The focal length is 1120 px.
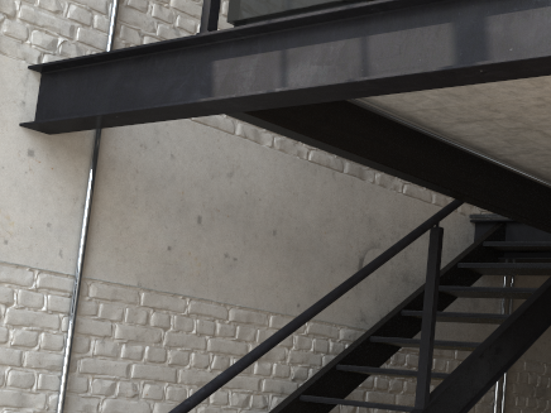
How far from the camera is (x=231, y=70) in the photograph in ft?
12.2

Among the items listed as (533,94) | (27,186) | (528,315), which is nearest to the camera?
(533,94)

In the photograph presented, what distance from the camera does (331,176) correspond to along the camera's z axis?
5764mm

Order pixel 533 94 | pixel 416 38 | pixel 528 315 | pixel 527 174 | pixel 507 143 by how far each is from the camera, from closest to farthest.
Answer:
pixel 416 38 < pixel 533 94 < pixel 507 143 < pixel 527 174 < pixel 528 315

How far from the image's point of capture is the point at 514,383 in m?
7.07

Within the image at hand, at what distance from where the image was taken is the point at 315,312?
4.21 metres

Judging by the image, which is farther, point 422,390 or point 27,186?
point 422,390

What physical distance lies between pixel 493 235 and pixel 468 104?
2.48 metres

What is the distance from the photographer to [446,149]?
471cm

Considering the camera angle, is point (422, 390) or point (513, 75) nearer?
point (513, 75)

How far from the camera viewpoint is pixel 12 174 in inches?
171

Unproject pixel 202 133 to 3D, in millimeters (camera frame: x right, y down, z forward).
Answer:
(-328, -332, 5092)

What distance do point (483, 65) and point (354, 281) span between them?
160 cm

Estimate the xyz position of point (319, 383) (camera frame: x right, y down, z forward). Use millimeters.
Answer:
(208, 841, 5301)

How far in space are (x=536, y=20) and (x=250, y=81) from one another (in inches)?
40.9

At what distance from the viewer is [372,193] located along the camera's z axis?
601cm

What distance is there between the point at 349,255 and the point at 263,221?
68 cm

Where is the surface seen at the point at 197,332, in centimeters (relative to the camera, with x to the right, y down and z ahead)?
(-35, 57, 503)

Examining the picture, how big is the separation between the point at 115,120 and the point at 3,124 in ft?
1.66

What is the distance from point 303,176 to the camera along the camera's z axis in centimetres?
560

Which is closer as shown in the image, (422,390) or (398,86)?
(398,86)

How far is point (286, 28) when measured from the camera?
3566mm

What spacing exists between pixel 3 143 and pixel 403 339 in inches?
87.3
